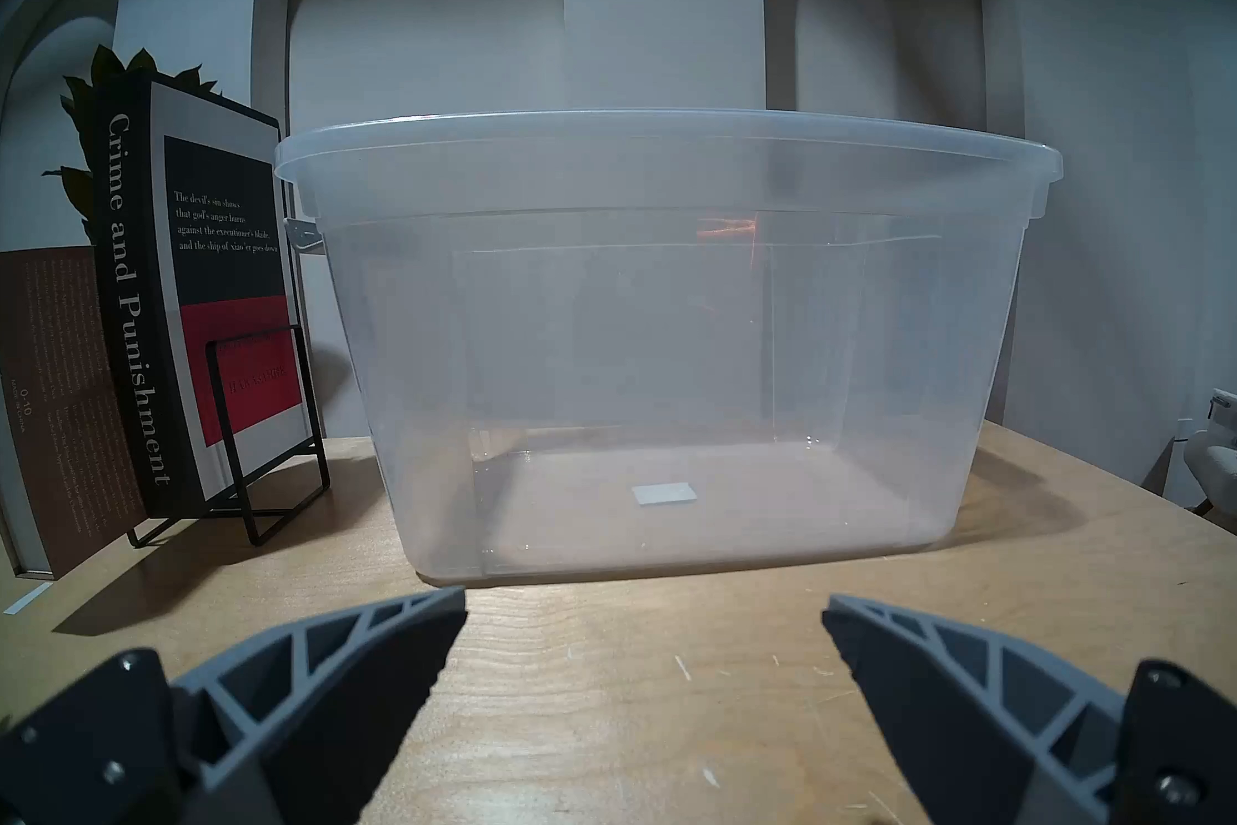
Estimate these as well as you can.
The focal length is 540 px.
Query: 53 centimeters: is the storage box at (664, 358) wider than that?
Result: no
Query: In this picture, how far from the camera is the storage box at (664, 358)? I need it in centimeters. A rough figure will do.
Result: roughly 25 centimeters
